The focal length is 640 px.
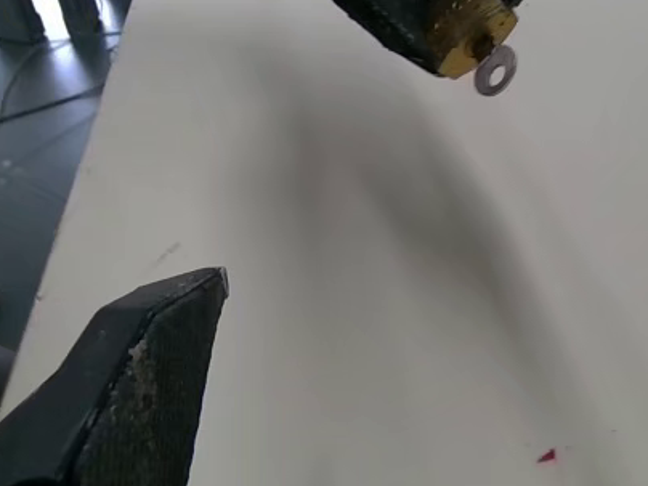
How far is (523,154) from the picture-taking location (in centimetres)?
28.9

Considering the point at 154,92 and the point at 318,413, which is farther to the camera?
the point at 154,92

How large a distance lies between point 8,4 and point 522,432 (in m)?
1.600

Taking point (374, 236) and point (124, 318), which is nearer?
point (124, 318)

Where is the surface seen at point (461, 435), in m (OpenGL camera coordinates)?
(0.042, -0.059, -0.192)

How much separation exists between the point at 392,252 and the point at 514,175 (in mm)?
76

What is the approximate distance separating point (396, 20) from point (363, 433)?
4.95 inches

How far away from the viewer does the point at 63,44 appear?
61.50 inches

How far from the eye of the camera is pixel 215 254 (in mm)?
248

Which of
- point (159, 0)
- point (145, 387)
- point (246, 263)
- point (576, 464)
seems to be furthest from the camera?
point (159, 0)

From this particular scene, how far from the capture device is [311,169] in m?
0.284

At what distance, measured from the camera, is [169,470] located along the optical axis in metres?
0.080

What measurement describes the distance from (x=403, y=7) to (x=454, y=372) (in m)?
0.119

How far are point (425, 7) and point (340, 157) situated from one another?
4.09 inches

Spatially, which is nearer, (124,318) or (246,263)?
(124,318)

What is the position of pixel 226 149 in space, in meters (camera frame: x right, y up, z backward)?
(-0.044, 0.043, -0.295)

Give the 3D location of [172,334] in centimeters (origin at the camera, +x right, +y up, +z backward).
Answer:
(-1.9, -1.2, -8.3)

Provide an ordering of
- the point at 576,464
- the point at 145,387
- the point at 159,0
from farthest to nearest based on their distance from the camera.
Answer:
the point at 159,0
the point at 576,464
the point at 145,387

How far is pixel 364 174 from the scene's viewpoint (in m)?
0.281

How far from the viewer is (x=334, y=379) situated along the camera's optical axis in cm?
20.7

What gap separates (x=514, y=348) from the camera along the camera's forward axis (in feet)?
0.701

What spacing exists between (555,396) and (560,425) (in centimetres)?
1.0

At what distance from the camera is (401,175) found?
280mm
